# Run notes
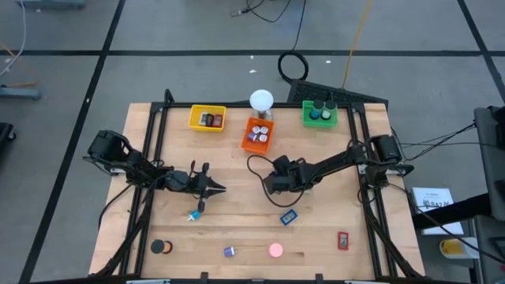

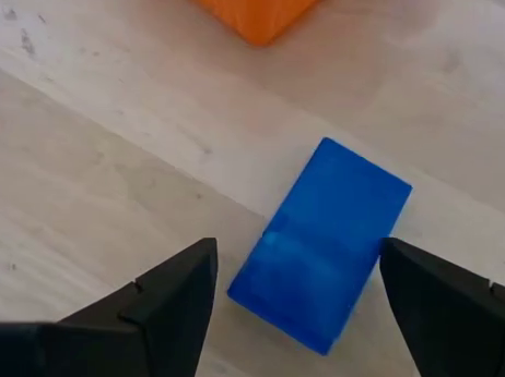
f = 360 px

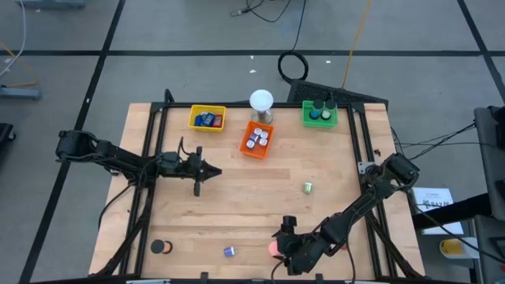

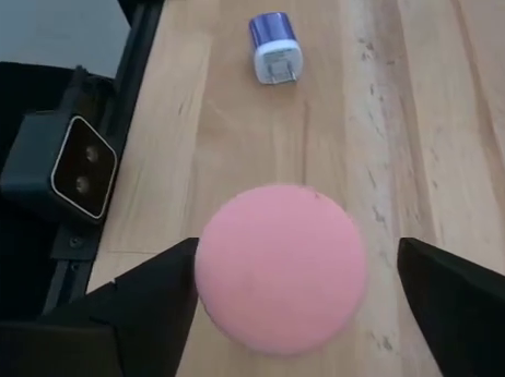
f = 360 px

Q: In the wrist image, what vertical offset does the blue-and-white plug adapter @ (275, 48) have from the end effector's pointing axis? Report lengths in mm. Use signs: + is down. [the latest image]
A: -62
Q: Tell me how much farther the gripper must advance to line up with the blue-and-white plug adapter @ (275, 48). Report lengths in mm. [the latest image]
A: 142
